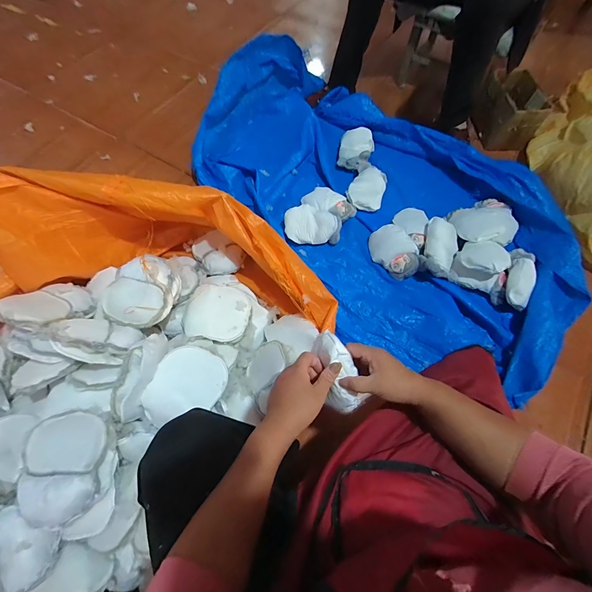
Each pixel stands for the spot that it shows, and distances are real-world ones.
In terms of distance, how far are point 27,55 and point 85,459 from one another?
6.183 feet

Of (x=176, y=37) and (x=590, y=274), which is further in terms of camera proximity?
(x=176, y=37)

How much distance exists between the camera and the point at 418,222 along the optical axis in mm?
943

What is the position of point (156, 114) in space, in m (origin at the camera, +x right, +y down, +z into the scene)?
(-0.592, -0.767, 1.258)

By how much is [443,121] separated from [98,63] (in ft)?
5.025

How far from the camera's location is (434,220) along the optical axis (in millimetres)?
901

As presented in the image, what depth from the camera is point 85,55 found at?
138.4 cm

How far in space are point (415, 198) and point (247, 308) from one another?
712mm

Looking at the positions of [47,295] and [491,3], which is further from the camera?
[491,3]

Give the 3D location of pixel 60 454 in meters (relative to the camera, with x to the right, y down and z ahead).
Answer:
(-0.424, 0.285, 0.534)

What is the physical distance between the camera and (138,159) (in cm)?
115.5

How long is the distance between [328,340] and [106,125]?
1407 millimetres

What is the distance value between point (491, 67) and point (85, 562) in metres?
1.698

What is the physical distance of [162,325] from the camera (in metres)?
0.800

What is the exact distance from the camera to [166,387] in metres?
0.611

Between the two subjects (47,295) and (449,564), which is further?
(47,295)

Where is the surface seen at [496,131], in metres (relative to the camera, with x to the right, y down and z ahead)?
(0.713, -0.585, 1.058)

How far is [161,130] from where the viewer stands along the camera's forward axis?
4.062 ft

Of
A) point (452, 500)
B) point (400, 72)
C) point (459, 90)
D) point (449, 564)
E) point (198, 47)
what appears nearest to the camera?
point (449, 564)

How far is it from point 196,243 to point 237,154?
427 mm

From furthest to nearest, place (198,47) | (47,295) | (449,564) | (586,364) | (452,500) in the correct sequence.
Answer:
(198,47) → (586,364) → (47,295) → (452,500) → (449,564)

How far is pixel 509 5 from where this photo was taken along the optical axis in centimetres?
82.0

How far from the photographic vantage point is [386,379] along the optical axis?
422mm
